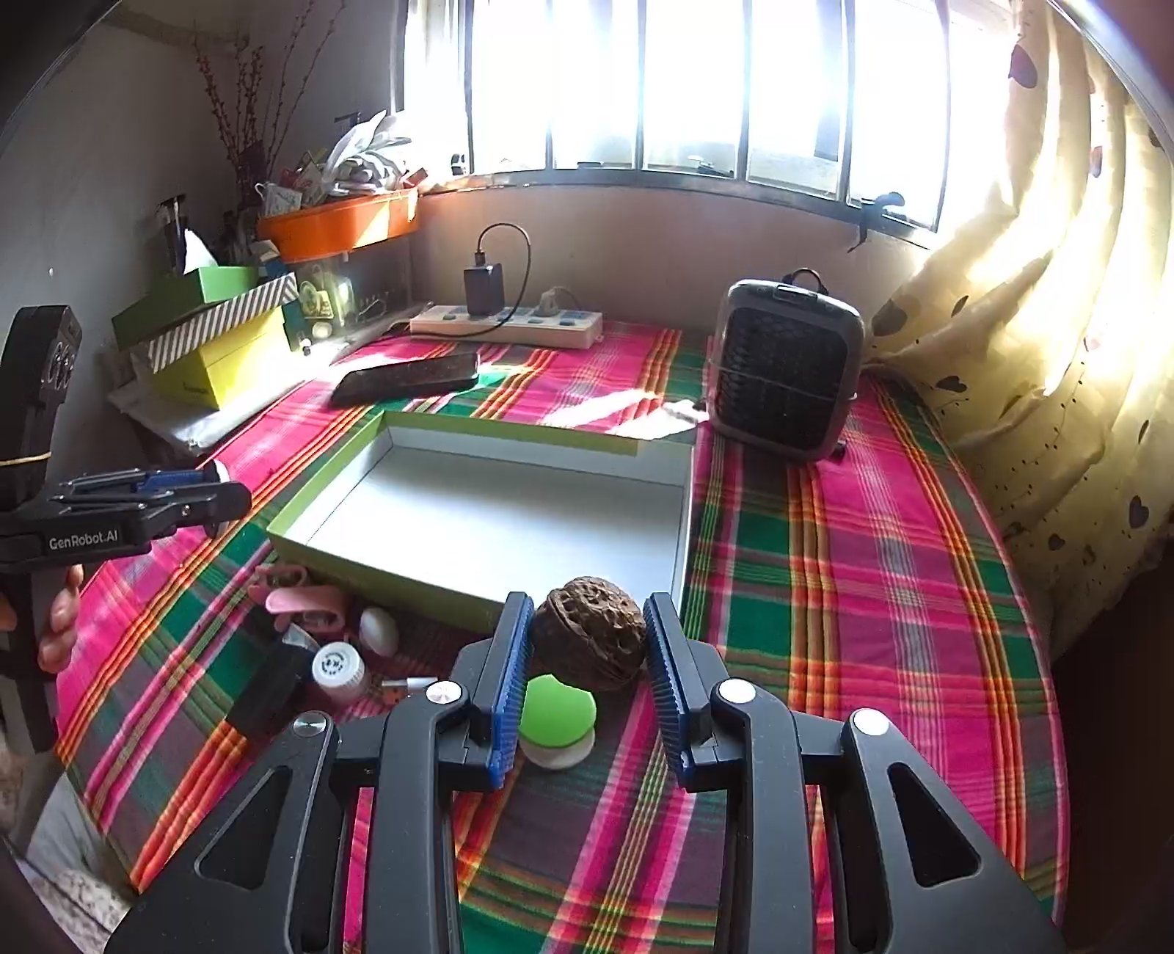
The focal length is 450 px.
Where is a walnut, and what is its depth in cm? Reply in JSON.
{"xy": [588, 637], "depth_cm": 10.1}
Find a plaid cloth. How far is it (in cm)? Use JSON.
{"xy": [850, 584], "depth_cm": 24.5}
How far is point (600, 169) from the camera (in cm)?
51.5
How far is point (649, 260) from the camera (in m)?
0.57
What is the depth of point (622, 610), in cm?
10.6
